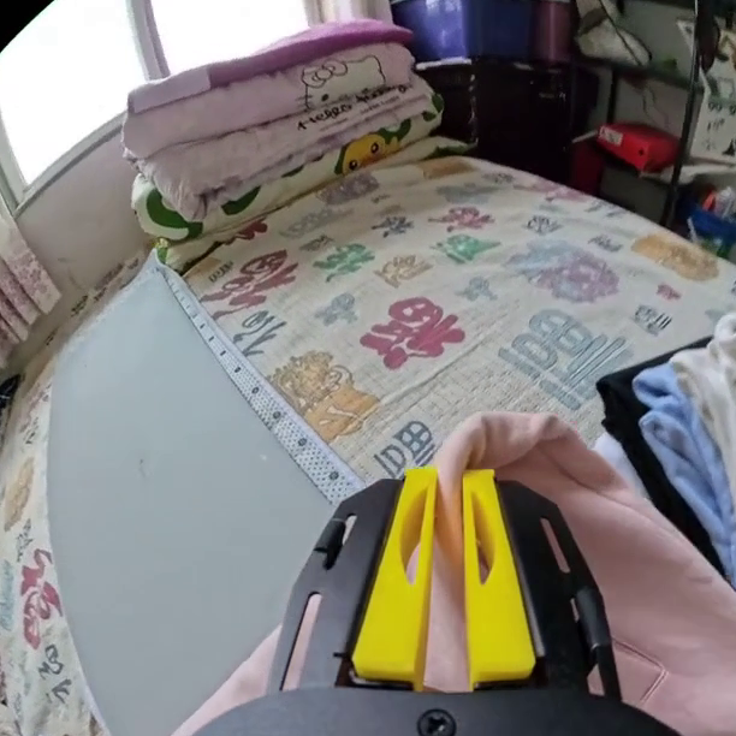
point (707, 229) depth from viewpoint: 1054 millimetres
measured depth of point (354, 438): 483 millimetres
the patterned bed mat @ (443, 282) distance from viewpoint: 675 millimetres
